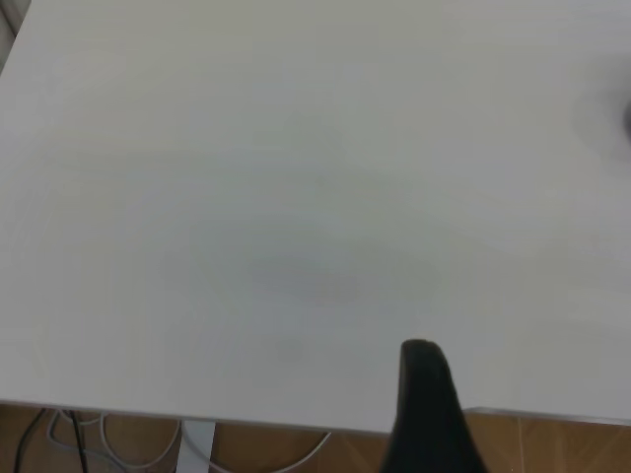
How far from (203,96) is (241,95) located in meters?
0.04

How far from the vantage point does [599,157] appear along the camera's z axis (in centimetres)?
56.9

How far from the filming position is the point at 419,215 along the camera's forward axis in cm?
53.6

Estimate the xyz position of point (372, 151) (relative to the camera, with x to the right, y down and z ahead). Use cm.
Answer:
(4.7, -8.6, 56.2)

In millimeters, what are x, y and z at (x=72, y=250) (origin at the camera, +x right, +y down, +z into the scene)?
(-208, 6, 508)

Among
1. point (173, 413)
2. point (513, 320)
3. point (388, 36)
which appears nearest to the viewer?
point (173, 413)

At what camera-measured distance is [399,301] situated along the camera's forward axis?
1.642 feet

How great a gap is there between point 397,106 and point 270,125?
125 mm

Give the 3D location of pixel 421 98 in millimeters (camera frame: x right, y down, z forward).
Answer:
(97, -143, 591)

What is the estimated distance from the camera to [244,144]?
56.0 cm

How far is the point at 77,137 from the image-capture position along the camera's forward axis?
55.5cm

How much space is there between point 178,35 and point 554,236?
1.344ft

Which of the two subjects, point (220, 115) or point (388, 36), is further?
point (388, 36)

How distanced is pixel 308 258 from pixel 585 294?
23.4 cm

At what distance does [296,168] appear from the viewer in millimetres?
551

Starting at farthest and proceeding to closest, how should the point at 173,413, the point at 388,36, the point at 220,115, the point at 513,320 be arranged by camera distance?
the point at 388,36
the point at 220,115
the point at 513,320
the point at 173,413

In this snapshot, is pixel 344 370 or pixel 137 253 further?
pixel 137 253

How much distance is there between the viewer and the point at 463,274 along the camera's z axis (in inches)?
20.18

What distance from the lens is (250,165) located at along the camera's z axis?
0.55 metres

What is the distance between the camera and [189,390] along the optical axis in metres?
0.46

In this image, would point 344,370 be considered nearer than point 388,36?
Yes

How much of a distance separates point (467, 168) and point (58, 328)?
376 millimetres

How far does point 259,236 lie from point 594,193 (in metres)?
0.30
